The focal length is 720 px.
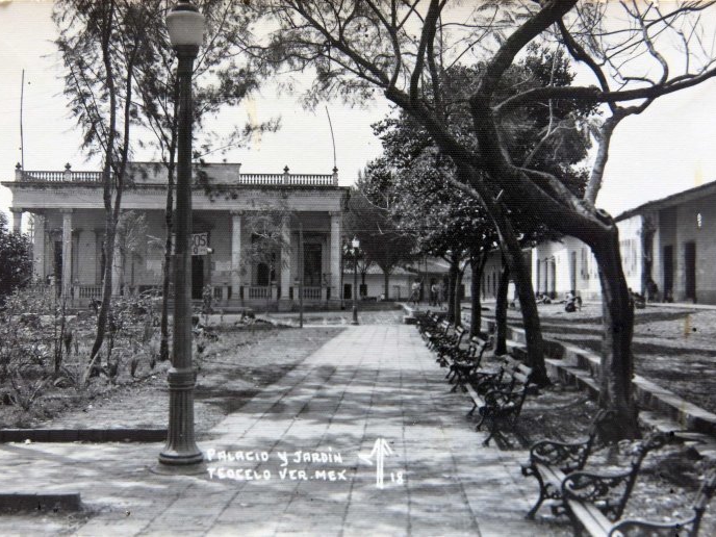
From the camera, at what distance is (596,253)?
699 cm

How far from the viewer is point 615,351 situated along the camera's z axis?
22.7 feet

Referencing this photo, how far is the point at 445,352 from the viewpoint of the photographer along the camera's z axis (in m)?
12.7

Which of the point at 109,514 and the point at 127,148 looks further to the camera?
the point at 127,148

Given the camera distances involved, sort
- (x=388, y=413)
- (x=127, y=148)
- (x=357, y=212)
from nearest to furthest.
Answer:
1. (x=388, y=413)
2. (x=127, y=148)
3. (x=357, y=212)

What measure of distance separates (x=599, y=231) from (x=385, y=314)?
27391mm

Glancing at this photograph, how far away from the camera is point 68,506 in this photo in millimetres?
4804

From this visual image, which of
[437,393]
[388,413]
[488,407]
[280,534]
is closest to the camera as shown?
[280,534]

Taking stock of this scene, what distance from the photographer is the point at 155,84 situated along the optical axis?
14.4 m

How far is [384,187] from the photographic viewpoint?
18.2 meters

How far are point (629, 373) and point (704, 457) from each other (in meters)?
1.29

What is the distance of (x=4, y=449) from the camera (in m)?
6.69

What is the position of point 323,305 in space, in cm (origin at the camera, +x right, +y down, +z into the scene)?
(-171, 181, 3551)

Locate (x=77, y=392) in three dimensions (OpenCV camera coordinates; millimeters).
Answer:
(-3726, 1652, 9549)

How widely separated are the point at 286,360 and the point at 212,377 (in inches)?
110

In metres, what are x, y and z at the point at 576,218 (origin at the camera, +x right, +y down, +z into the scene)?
(2.07, -0.48, 6.90)

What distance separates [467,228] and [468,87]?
4.45m

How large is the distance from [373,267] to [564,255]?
103 ft

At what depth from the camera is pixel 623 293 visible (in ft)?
22.8

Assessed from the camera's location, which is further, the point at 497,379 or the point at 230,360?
the point at 230,360

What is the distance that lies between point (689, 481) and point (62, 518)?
176 inches

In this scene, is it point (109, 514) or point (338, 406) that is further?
point (338, 406)

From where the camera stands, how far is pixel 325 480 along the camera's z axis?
571cm
